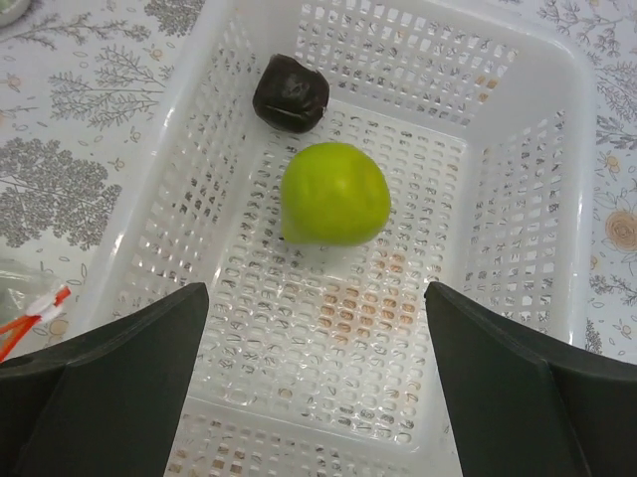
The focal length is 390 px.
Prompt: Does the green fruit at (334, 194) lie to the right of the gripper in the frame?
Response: Yes

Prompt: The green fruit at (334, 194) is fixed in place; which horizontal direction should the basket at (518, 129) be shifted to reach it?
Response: Left

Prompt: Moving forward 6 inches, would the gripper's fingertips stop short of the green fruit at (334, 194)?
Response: No

